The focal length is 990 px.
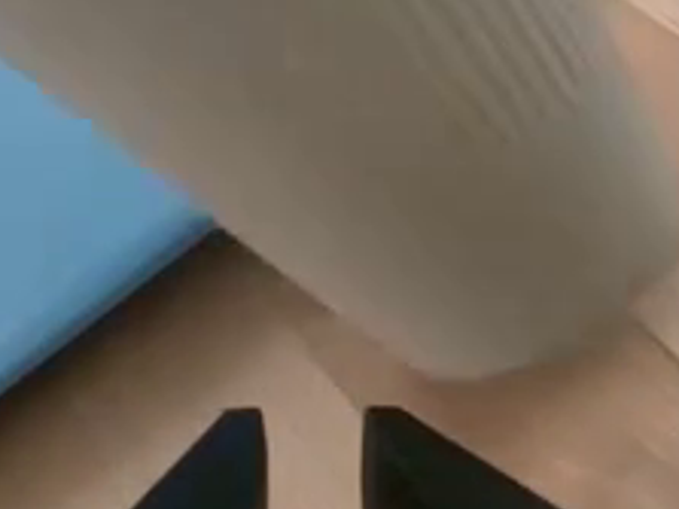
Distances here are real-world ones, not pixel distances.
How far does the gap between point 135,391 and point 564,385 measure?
0.271 ft

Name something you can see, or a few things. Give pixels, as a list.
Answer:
- cup (269, 35)

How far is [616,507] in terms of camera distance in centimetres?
16.1

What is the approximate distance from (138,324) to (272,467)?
4.7cm

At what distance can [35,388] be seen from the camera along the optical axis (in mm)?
202

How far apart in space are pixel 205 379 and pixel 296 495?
3.1cm

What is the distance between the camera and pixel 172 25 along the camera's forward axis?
3.54 inches

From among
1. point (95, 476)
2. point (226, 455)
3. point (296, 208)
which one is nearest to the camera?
point (226, 455)

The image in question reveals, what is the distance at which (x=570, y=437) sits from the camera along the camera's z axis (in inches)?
6.59

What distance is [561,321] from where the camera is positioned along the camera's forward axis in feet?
0.526

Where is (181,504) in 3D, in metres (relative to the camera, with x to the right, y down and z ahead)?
(-0.013, 0.020, 0.076)

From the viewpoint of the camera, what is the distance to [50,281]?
0.212 metres

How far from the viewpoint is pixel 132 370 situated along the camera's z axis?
19.9cm

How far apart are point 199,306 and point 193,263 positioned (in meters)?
0.011

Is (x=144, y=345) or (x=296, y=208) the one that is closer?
(x=296, y=208)

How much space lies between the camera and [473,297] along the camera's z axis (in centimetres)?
14.2

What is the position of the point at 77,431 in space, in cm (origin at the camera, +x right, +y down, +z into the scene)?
(-5.3, 3.6, 19.4)
